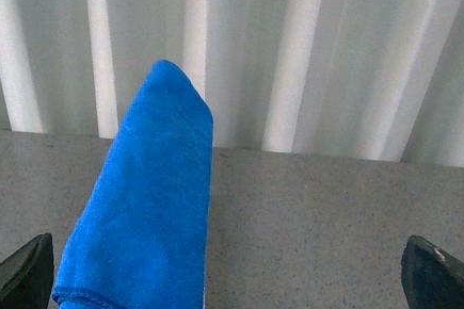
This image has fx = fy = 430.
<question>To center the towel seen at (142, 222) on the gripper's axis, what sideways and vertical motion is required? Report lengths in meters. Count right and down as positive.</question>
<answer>(-0.040, 0.124)</answer>
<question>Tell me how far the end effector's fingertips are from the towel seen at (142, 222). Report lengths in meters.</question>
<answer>0.215</answer>
